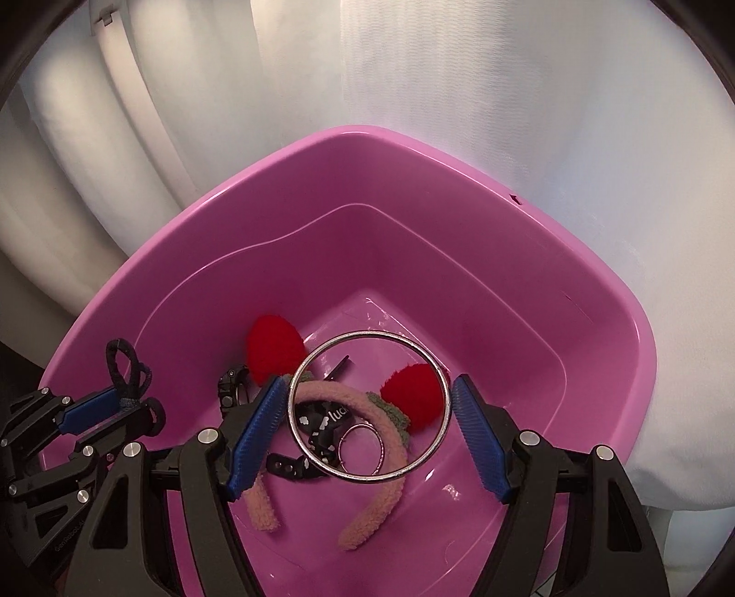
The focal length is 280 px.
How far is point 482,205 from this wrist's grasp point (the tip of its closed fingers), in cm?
11.5

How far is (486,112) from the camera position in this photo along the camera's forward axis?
101 mm

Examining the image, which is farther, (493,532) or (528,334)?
(528,334)

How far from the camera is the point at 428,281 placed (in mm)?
224

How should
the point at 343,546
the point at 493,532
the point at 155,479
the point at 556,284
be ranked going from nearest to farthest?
1. the point at 155,479
2. the point at 493,532
3. the point at 556,284
4. the point at 343,546

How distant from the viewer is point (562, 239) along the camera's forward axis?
0.375 ft

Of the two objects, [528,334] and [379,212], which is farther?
[379,212]

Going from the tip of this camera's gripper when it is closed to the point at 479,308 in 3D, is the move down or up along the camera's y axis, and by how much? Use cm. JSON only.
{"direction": "up", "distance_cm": 4.0}

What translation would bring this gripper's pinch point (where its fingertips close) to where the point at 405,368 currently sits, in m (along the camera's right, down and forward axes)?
(0.033, 0.015, 0.127)

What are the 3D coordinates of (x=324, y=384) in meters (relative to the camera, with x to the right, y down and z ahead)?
(-0.037, 0.060, 0.230)

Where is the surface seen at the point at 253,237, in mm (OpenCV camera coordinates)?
(-83, -55, 187)

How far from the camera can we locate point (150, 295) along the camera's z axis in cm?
15.0

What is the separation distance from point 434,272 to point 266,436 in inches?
6.56

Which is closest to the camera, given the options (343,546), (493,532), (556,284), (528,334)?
(493,532)

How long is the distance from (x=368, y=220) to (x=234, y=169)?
0.227m

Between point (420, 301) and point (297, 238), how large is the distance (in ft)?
0.396

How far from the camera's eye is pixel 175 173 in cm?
25.1

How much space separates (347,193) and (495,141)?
125 millimetres

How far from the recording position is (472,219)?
0.502ft

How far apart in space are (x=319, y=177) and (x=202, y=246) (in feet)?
0.314

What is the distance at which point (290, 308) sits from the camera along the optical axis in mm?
264

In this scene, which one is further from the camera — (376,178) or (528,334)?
(376,178)

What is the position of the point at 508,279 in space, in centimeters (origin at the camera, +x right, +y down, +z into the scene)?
(8.5, -2.0, 15.7)

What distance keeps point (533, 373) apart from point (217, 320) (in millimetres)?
248

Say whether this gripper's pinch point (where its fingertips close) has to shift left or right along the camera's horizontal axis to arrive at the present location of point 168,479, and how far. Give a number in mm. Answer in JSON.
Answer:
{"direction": "left", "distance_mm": 60}

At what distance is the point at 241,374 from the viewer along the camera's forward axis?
0.789ft

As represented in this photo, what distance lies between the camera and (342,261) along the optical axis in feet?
0.870
